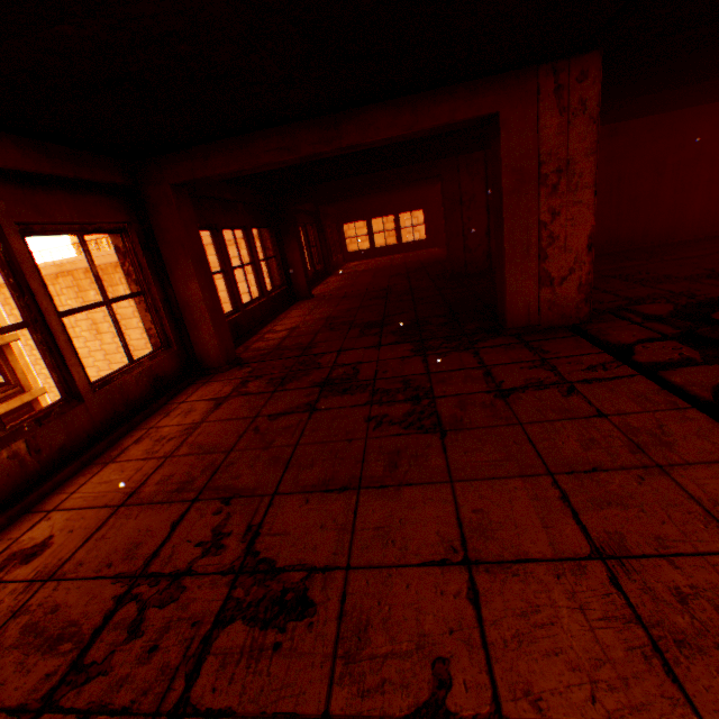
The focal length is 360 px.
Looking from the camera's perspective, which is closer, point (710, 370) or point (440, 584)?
point (440, 584)

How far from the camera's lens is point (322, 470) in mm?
2455

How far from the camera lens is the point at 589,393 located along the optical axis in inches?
110

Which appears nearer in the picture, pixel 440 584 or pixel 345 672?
pixel 345 672

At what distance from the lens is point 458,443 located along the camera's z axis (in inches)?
97.5

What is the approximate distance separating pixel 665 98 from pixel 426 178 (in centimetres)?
425

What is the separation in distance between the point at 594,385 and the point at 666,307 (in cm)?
221

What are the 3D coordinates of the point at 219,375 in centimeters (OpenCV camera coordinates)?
(-186, 22, 479)

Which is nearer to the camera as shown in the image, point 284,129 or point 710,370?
point 710,370

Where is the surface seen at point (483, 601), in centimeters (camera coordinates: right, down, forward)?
(50, 98, 145)

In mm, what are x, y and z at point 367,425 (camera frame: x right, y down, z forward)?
(68, 533, 2914)

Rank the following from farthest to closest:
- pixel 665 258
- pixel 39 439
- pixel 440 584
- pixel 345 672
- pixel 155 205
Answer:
1. pixel 665 258
2. pixel 155 205
3. pixel 39 439
4. pixel 440 584
5. pixel 345 672

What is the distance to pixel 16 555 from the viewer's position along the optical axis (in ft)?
7.15

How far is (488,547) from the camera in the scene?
1678mm

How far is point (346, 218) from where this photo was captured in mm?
18188

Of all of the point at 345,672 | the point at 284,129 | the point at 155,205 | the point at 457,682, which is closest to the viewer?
the point at 457,682

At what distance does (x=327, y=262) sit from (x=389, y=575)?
13457 mm

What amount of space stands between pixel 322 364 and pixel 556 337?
2712mm

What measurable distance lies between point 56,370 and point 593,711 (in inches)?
160

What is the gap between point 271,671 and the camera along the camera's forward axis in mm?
1346

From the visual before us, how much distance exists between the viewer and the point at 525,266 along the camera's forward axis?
4.10m

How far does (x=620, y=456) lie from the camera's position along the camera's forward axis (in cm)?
209

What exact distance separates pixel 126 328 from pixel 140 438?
48.6m
